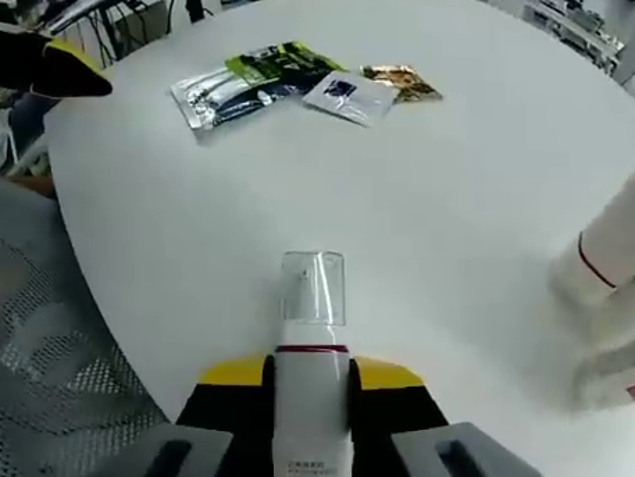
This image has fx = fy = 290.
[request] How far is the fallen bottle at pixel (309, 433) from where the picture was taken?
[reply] 3.4 inches
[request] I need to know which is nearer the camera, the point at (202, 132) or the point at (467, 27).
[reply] The point at (202, 132)
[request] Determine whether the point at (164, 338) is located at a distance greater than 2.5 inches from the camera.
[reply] Yep
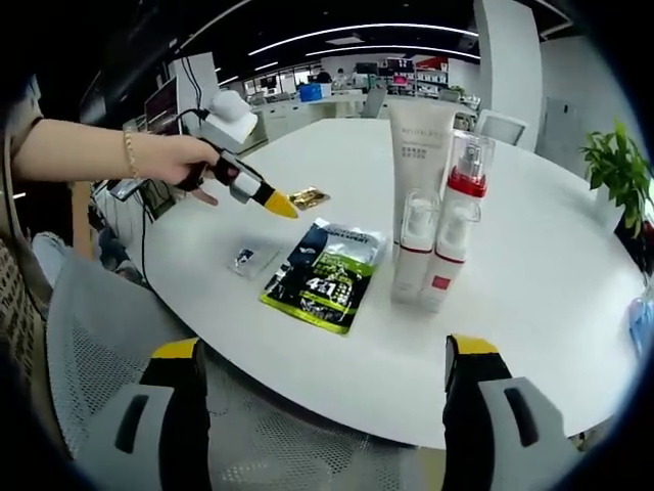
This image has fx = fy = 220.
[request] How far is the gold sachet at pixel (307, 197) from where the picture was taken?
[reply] 15.9 inches
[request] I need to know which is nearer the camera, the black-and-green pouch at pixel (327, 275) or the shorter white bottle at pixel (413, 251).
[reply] The shorter white bottle
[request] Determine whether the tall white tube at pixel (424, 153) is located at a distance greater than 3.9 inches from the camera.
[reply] Yep
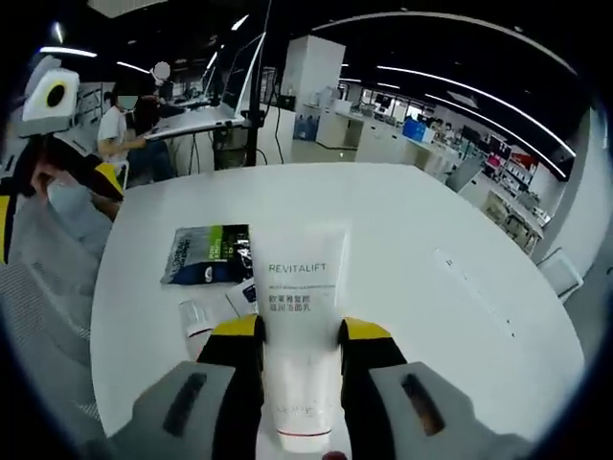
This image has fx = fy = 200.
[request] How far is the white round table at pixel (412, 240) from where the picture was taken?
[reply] 14.4 inches
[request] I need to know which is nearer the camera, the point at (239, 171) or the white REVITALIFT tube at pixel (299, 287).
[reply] The white REVITALIFT tube at pixel (299, 287)
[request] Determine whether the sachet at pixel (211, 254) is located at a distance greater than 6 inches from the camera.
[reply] Yep
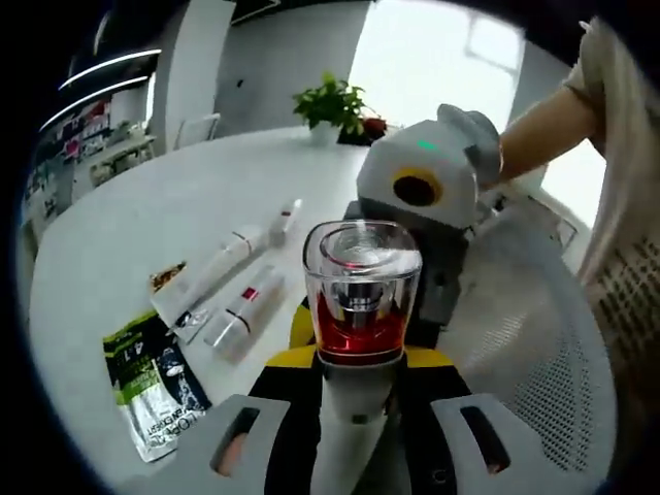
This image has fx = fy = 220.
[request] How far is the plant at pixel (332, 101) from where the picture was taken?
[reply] 32.3 inches
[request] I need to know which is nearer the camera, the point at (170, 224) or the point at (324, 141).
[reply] The point at (170, 224)
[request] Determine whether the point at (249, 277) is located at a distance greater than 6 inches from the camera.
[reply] Yep
